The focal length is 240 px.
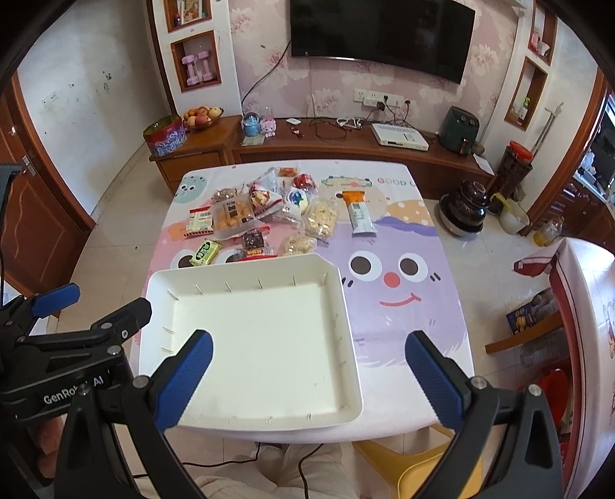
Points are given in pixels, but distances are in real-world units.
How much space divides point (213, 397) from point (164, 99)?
3409mm

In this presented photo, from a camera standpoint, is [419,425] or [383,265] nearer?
[419,425]

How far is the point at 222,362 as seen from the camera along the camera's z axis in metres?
0.349

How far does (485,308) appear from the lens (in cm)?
107.8

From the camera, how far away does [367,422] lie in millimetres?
299

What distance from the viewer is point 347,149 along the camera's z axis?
3.900ft

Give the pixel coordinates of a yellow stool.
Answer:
[415, 468]

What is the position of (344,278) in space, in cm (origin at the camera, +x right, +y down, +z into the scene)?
(6.7, 2.6, 43.3)

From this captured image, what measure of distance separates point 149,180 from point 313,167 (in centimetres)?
187.2

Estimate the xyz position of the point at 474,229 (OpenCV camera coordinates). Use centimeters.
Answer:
(106.6, -22.3, 122.9)

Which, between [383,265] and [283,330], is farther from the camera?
[383,265]

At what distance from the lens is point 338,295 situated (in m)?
0.349

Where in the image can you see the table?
[408,307]

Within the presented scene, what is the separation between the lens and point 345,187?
562 millimetres

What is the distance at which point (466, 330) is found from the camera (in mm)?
369

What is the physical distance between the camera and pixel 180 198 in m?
0.560

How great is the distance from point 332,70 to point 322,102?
9.86 inches

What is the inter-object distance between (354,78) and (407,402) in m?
1.614

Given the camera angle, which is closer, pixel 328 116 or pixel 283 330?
pixel 283 330
